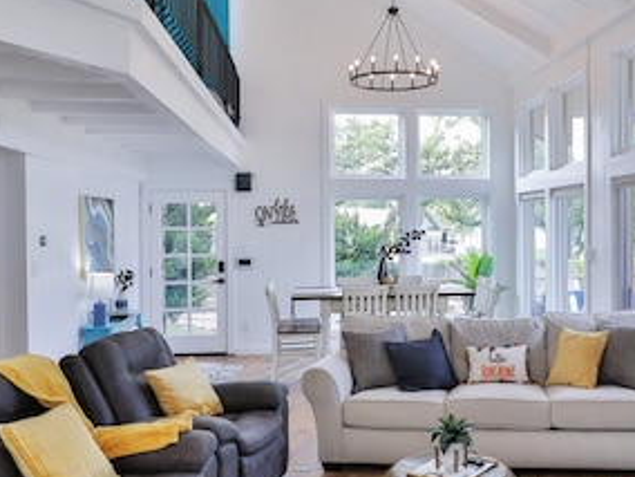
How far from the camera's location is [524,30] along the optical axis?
674 cm

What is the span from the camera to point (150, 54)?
386 cm

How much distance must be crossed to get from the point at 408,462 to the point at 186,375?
133cm

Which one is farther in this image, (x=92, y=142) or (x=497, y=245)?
(x=497, y=245)

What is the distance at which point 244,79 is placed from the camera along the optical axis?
8440 millimetres

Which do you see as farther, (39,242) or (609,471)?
(39,242)

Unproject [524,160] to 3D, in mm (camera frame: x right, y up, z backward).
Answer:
(2404, 906, -7864)

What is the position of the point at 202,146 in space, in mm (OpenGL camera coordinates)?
(-1028, 847, -6613)

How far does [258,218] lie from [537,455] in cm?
508

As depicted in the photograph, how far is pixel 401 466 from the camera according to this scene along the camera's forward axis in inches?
123

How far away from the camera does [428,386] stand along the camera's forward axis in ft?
14.4

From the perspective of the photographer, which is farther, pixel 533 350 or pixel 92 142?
pixel 92 142

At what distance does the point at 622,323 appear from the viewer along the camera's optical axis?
4.36m

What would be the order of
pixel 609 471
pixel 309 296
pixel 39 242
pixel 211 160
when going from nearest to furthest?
1. pixel 609 471
2. pixel 39 242
3. pixel 309 296
4. pixel 211 160

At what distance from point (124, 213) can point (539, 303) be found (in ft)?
15.2

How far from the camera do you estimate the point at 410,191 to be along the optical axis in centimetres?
834

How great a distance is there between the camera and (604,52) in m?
5.42

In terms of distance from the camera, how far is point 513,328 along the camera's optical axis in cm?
466

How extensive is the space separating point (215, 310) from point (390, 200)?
2.45 metres

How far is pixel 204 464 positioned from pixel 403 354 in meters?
1.65

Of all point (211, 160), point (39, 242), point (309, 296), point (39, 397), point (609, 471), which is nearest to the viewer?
point (39, 397)

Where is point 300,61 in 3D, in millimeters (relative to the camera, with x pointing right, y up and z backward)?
(-172, 2100, -8364)

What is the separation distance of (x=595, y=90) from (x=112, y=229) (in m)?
4.76
